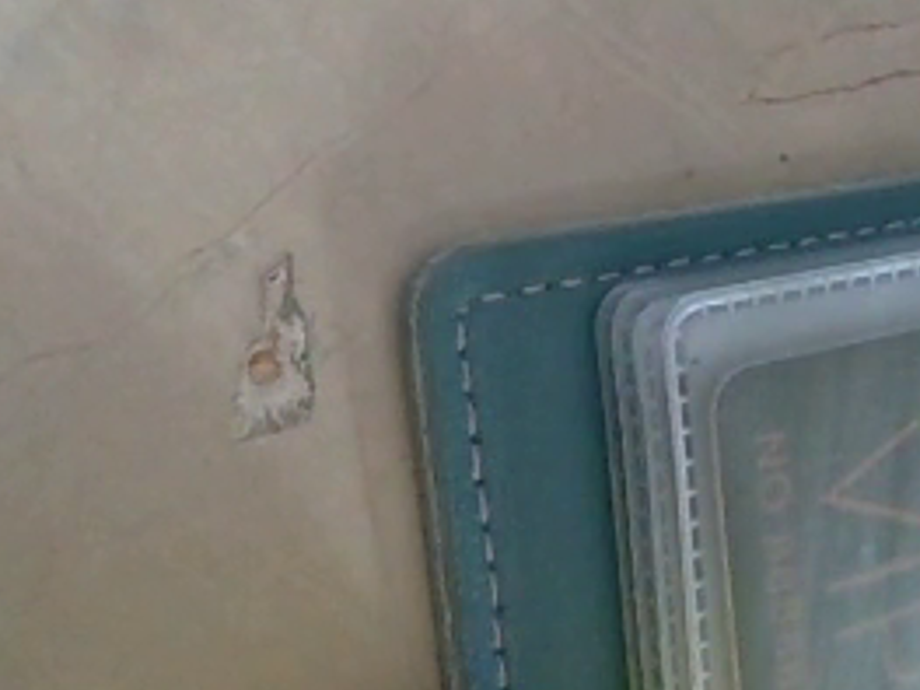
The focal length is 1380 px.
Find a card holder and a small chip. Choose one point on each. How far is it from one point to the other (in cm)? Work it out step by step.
Card holder: pixel (554, 474), depth ≈ 9.2 cm
Small chip: pixel (274, 366), depth ≈ 8.8 cm
Difference in the image plane ≈ 2.0 cm
Depth difference = 9.2 - 8.8 = 0.4 cm
Distance = sqrt(difference in the image plane^2 + depth difference^2) = sqrt(2.0^2 + 0.4^2) = 2.0 cm
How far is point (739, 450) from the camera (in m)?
0.093
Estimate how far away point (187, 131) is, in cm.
8.5
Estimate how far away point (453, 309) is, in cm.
9.1
